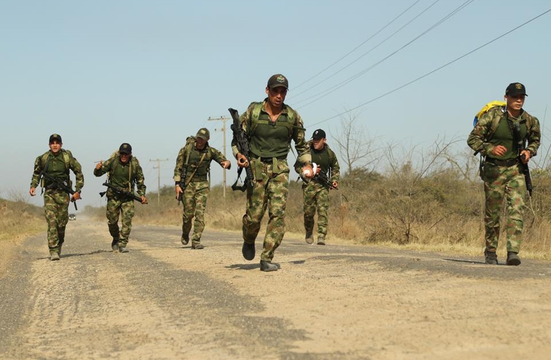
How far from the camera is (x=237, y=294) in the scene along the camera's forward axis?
6.14m

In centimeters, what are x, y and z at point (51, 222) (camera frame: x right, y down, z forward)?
(-397, 75, 1177)

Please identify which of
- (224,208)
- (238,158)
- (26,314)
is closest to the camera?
(26,314)

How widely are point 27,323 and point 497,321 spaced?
3.87 m

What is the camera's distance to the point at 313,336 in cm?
430

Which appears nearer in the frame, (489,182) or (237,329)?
(237,329)

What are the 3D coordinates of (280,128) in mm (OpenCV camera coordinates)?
(63, -590, 7660)

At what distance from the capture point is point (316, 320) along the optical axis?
4.76 metres

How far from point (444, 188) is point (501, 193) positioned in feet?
42.2

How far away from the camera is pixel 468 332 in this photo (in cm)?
417

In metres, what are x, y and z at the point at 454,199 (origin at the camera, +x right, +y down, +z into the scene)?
(5.79, 0.63, 21.41)

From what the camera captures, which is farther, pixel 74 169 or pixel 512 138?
pixel 74 169

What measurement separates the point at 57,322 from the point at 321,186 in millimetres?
8823

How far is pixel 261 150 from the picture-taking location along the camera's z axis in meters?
7.66

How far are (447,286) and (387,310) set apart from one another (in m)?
1.00

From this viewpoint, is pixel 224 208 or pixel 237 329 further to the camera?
pixel 224 208

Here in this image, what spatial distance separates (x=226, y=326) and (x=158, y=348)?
61 centimetres

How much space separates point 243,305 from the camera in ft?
18.3

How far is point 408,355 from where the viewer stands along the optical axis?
3.75 meters

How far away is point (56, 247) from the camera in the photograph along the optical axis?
11.8 m

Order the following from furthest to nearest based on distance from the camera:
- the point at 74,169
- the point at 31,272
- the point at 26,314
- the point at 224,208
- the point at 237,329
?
the point at 224,208
the point at 74,169
the point at 31,272
the point at 26,314
the point at 237,329

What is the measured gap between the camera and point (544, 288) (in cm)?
543

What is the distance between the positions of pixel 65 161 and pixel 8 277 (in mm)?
2980
